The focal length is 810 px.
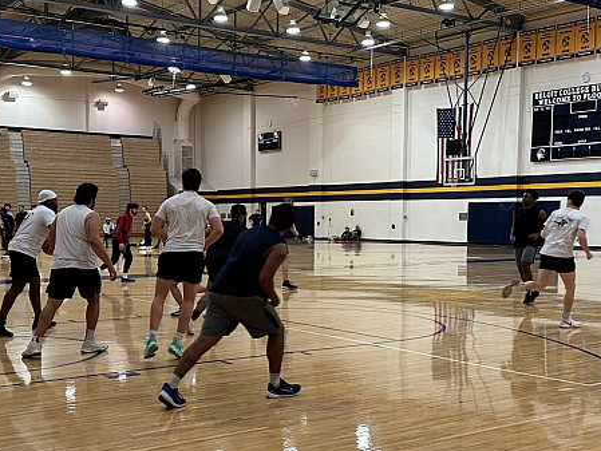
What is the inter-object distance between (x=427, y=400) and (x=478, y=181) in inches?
1137

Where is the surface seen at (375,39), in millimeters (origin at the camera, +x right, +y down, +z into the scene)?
(3087, -7691, 34148)

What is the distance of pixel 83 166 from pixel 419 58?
18.2 meters

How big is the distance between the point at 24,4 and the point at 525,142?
1995cm

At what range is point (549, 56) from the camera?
31.2 m

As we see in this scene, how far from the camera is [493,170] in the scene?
33386mm

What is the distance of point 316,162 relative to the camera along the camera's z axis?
137 feet

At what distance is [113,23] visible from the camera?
3234 centimetres

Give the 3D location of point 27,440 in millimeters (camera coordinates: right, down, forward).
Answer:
(-1676, 1322, 4833)

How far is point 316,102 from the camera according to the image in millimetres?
41437

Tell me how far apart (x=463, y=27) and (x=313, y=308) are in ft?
74.8

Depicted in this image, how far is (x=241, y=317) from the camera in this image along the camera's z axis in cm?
567

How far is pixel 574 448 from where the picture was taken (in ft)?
15.8

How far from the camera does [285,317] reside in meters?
10.8

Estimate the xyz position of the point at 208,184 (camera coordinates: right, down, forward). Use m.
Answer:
(-5.49, -2.43, 47.89)

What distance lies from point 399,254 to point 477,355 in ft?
64.6

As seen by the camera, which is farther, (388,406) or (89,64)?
(89,64)

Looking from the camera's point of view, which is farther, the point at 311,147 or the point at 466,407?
the point at 311,147

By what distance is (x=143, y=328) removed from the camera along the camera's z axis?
9.74 metres

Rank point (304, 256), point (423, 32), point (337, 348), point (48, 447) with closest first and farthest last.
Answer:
point (48, 447) → point (337, 348) → point (304, 256) → point (423, 32)

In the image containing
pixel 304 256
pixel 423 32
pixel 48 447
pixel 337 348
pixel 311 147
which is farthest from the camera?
pixel 311 147

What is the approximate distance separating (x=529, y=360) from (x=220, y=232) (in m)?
3.21

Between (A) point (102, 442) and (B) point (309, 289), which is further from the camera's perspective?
(B) point (309, 289)
